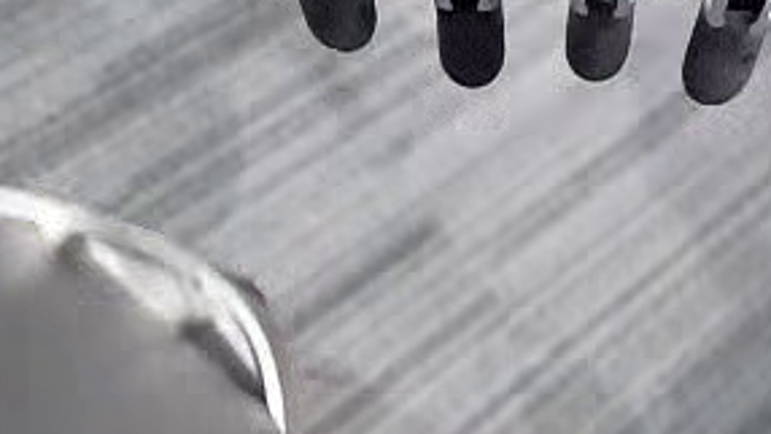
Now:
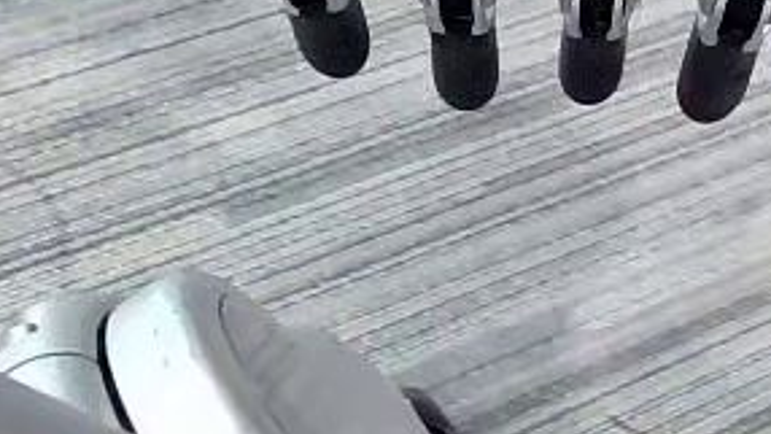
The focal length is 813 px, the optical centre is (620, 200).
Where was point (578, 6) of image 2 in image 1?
on the gripper
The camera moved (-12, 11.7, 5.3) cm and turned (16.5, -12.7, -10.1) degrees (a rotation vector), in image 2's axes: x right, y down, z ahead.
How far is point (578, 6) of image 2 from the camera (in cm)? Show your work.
Match in image 1: it moves with the camera, so can't triangulate
Depth ≈ 15.5 cm
